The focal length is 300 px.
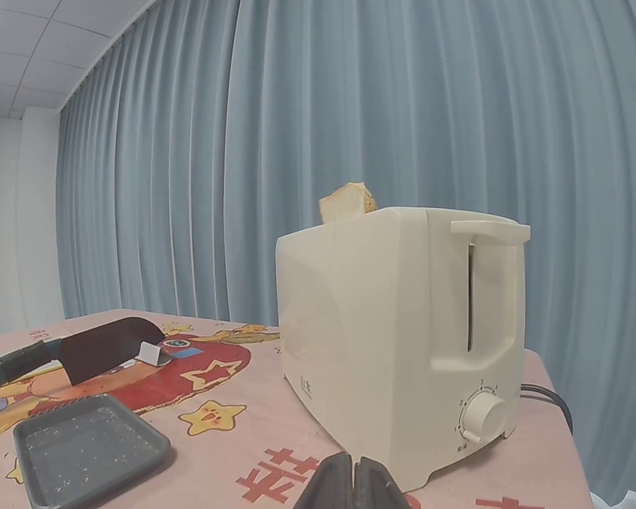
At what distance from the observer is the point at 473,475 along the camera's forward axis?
0.14 meters

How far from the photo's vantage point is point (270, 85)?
120.4 cm

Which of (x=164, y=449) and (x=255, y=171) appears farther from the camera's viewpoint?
(x=255, y=171)

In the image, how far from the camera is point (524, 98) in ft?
2.44

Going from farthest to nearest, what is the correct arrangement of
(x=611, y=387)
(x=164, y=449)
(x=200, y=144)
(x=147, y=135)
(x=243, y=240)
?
(x=147, y=135), (x=200, y=144), (x=243, y=240), (x=611, y=387), (x=164, y=449)

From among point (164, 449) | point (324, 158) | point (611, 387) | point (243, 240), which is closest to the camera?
point (164, 449)

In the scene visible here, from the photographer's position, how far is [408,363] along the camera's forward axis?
0.450 ft

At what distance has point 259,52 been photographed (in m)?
1.28

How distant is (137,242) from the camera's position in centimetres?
177.7

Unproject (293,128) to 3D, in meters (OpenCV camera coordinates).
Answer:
(-0.103, -0.508, 1.184)

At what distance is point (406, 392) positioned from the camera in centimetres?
13.6

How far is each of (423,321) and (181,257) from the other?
1557 mm

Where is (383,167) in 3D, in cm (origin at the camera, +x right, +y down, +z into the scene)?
(21.3, -29.3, 97.9)

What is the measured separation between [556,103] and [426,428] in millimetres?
1006

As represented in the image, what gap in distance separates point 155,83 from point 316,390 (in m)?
2.17

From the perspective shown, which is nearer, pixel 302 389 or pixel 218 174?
pixel 302 389

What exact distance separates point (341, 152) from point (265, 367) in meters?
0.87

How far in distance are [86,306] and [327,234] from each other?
317.5cm

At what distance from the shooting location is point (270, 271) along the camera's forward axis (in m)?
1.20

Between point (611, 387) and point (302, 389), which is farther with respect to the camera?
point (611, 387)

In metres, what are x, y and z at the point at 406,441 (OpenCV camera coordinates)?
(0.046, 0.099, 0.135)

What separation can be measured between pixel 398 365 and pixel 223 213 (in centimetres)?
128.2

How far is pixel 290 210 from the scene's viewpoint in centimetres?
119.6
